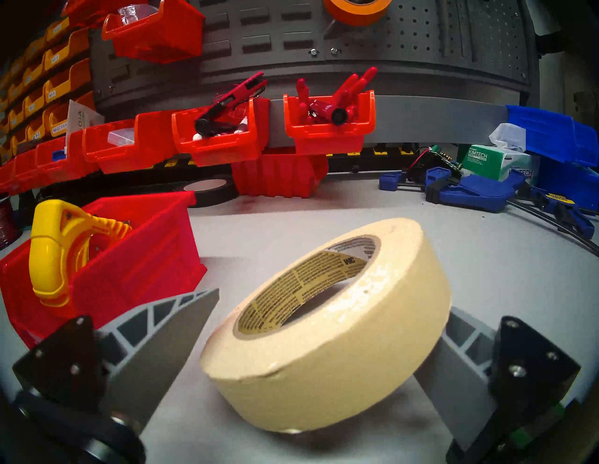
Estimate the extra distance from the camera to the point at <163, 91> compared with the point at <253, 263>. It's 178mm deeper.
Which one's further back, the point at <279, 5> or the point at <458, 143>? Farther: the point at <458, 143>
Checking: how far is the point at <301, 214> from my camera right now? The camera is 322mm from the point at <301, 214>.
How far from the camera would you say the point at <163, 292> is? Its depth is about 149mm.
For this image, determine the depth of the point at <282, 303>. Depth: 139mm.
